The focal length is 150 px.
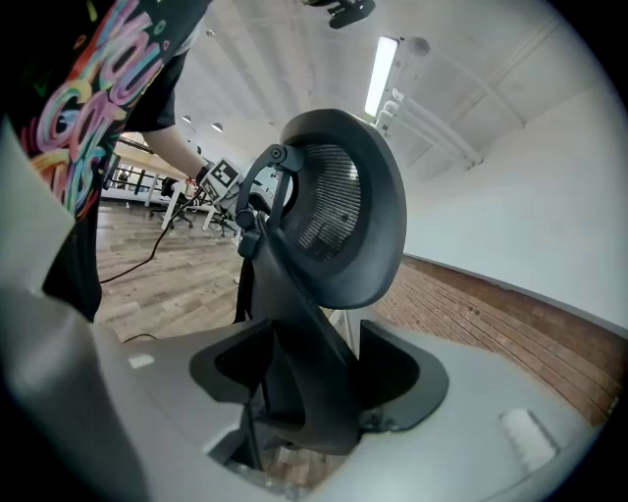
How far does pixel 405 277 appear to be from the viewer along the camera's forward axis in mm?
1727

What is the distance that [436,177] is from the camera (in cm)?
192.3

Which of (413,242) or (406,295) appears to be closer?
(406,295)

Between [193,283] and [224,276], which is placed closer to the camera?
[193,283]

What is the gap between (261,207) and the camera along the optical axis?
414 millimetres

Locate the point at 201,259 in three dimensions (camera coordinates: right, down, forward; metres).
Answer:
(-1.273, 0.112, 1.405)

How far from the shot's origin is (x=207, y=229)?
2047 millimetres

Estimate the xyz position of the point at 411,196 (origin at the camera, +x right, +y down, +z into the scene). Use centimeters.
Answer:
(193.4, -107.5, 263.7)

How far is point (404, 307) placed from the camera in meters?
1.418

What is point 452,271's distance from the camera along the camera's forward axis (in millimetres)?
1016

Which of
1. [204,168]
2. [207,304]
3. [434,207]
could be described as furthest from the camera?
[434,207]

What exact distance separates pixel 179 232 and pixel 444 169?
3.856 m

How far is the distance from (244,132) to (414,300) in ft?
21.194

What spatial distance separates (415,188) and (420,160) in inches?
29.72

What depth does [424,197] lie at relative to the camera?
81.84 inches

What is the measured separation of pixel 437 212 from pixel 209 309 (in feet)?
8.522

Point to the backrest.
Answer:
(340, 210)

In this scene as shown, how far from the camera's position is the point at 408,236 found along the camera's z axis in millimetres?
2015
